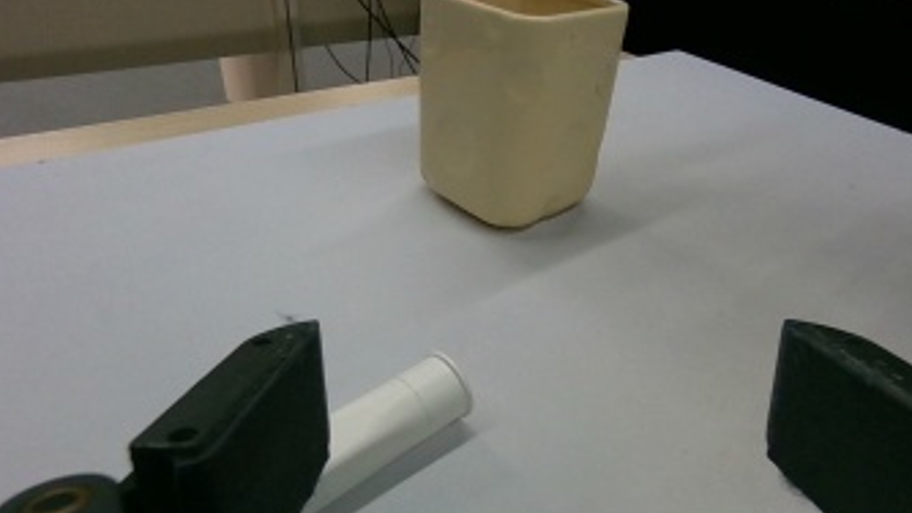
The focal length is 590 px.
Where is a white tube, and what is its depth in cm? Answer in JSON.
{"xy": [389, 421], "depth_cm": 19.4}
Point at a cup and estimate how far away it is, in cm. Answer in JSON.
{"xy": [520, 39], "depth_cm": 25.7}
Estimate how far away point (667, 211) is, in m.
0.368
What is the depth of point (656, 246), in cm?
33.5
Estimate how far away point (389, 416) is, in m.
0.194
